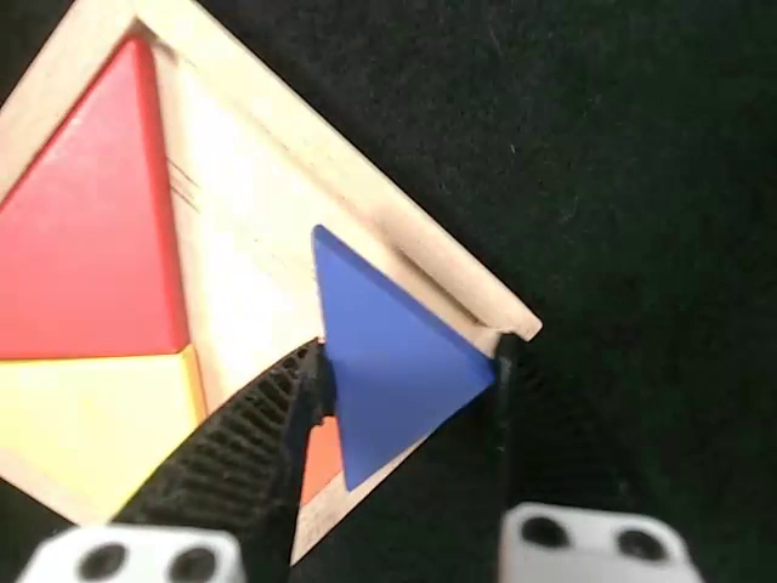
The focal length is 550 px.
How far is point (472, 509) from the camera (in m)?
0.156
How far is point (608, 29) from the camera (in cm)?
12.2
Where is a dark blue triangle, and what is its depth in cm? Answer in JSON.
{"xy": [406, 369], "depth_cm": 12.1}
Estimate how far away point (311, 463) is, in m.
0.144
